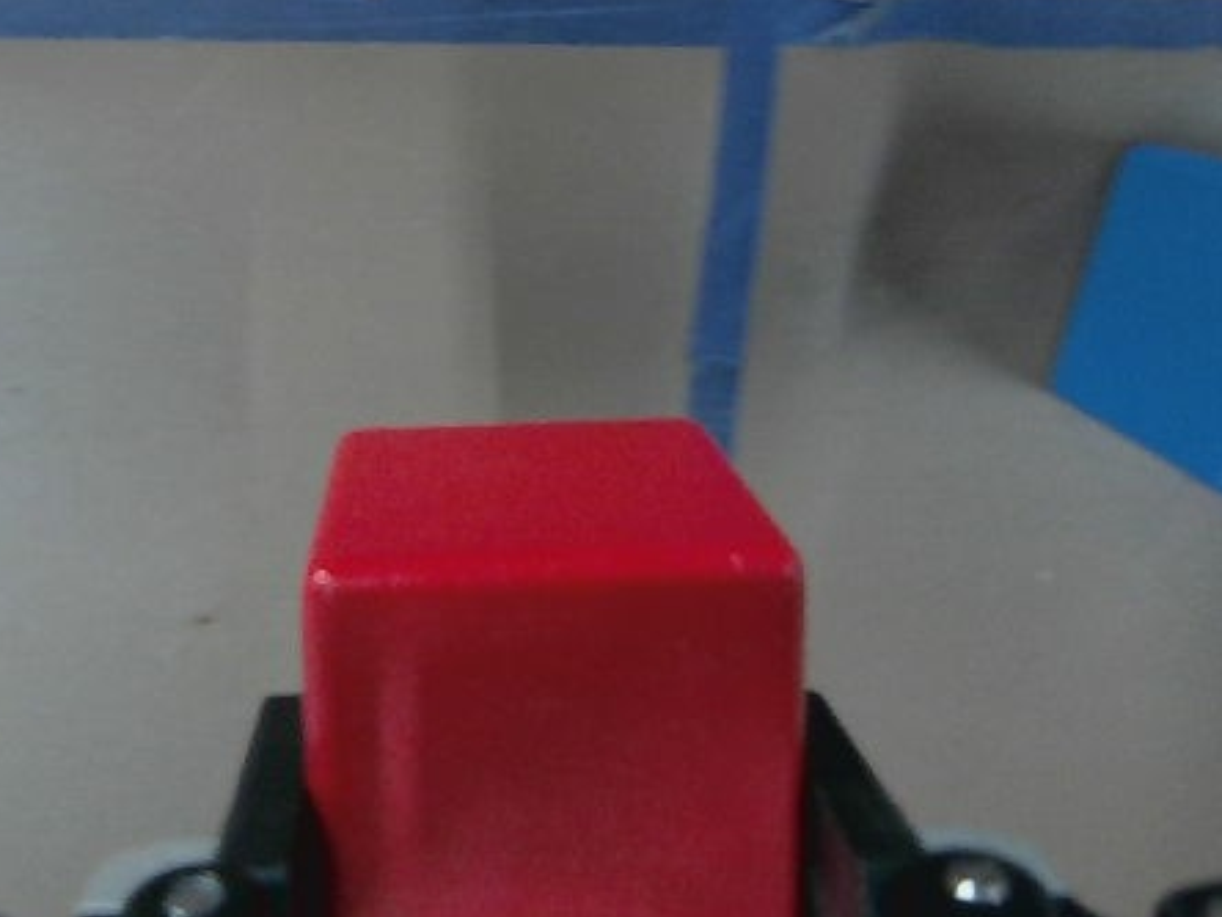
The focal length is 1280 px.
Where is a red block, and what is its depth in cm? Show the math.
Location: (554, 609)
Edges: (306, 691), (802, 691)
Span in pixels = 802 − 306 = 496 px
Real span ≈ 5.0 cm
Distance from the camera = focal length × real span / span in pixels = 1280 × 5.0 / 496 = 12.9 cm
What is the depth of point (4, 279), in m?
0.213
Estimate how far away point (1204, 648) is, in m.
0.263
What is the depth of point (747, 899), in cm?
13.3
